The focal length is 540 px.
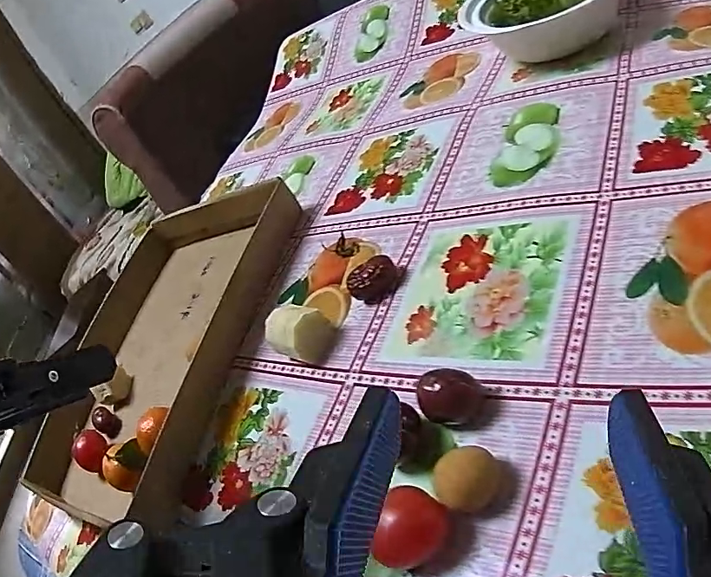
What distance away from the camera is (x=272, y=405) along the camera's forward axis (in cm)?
32.3

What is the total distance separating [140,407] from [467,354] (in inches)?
11.18

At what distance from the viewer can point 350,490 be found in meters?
0.09

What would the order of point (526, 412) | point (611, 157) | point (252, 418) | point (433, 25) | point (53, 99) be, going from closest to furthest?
1. point (526, 412)
2. point (611, 157)
3. point (252, 418)
4. point (433, 25)
5. point (53, 99)

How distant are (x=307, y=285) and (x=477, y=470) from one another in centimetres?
21.8

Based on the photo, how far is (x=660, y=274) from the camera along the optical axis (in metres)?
0.22

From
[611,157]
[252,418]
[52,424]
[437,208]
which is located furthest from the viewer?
[52,424]

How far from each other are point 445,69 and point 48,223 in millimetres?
3237

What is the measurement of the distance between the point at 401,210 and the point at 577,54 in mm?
194

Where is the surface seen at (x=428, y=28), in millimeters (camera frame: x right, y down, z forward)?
(69, -289, 541)

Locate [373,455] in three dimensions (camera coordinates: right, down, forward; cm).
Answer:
(0.2, 3.3, 10.2)

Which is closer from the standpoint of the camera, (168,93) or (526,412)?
(526,412)

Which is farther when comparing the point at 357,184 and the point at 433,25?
the point at 433,25

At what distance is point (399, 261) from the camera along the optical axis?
339mm

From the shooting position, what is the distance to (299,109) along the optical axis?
2.082ft

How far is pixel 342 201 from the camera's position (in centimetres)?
43.5

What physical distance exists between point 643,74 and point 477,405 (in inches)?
10.39

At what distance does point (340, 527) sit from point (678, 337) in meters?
0.18

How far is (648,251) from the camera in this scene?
0.750 ft

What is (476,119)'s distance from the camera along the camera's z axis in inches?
15.43

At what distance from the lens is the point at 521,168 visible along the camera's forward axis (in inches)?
12.88

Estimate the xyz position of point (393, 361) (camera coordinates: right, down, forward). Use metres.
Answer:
(0.020, 0.039, 0.286)

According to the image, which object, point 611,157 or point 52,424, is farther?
point 52,424
